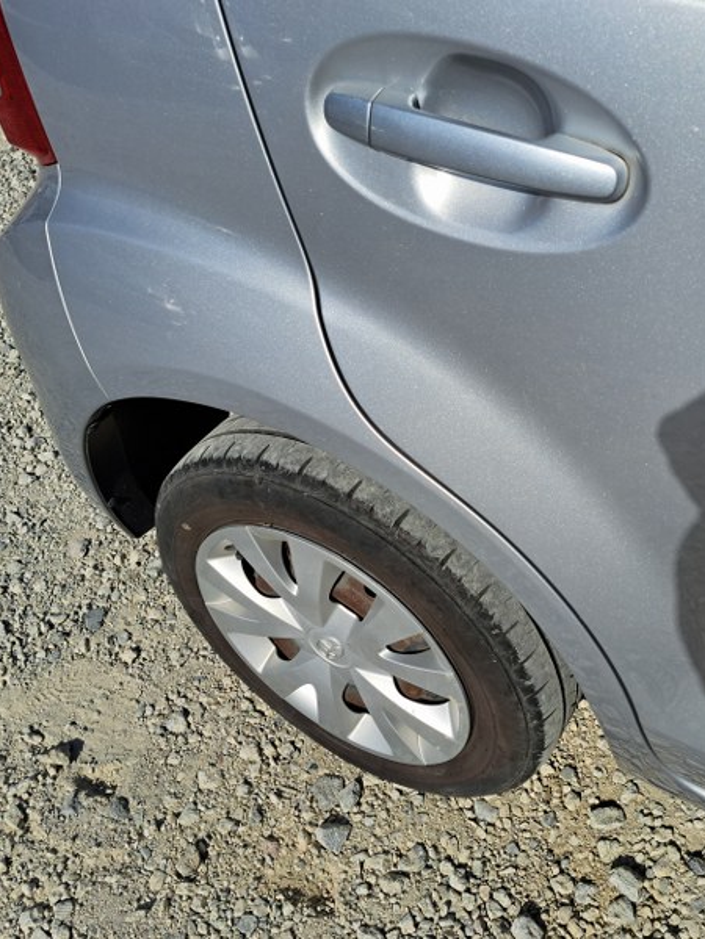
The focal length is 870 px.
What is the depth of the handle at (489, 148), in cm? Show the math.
Edge pixels: (322, 110), (628, 185)
Actual size ≈ 20.0 cm
Apparent size = √((628 − 322)² + (185 − 110)²) = 315 px
Depth = focal length × actual size ÷ apparent size = 870 × 20.0 ÷ 315 = 55.2 cm
